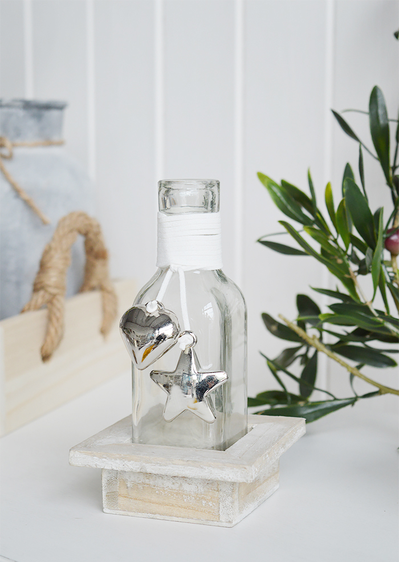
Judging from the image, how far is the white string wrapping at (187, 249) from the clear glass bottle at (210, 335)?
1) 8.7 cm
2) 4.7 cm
2
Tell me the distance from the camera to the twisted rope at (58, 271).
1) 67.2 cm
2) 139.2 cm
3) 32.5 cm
1
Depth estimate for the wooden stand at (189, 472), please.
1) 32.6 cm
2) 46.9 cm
2
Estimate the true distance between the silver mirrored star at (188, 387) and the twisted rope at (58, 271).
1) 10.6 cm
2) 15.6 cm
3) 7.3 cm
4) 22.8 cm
4
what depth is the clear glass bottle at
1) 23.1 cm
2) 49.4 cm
2
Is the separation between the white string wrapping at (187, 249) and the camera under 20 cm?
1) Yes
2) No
2
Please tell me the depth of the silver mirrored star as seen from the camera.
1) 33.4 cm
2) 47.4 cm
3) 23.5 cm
2
